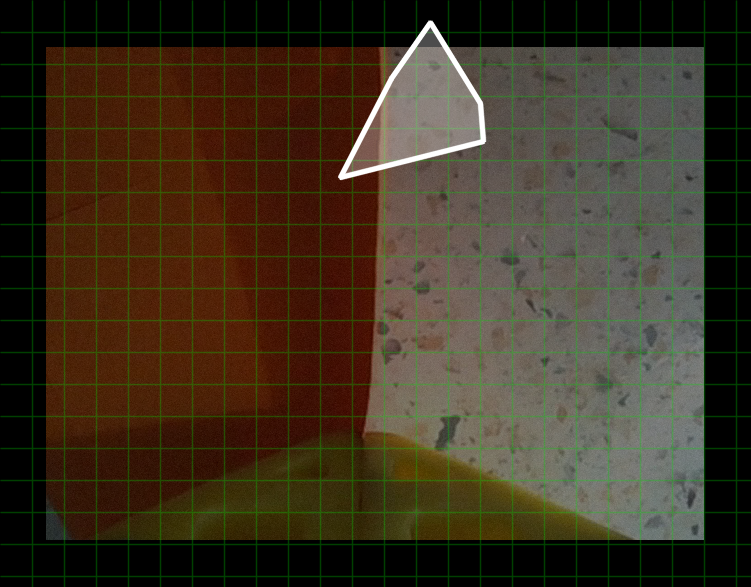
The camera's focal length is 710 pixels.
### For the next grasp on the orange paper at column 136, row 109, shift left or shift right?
Going by the photo, left.

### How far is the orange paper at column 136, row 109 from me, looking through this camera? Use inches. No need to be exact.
Roughly 4 inches.

